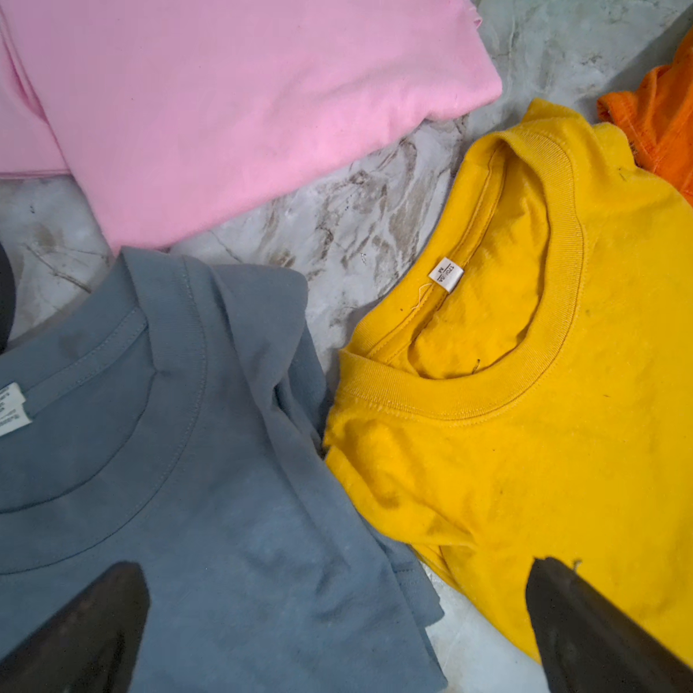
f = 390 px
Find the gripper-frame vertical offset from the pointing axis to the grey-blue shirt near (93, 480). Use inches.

1.6 inches down

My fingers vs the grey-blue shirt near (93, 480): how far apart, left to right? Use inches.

4.5 inches left

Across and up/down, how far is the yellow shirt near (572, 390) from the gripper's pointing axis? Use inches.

5.0 inches right, then 0.9 inches down

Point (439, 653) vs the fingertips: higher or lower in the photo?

Lower

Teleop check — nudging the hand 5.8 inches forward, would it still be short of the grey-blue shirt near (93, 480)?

No

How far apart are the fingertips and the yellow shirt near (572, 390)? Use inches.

7.0 inches

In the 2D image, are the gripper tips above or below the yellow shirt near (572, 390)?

Below

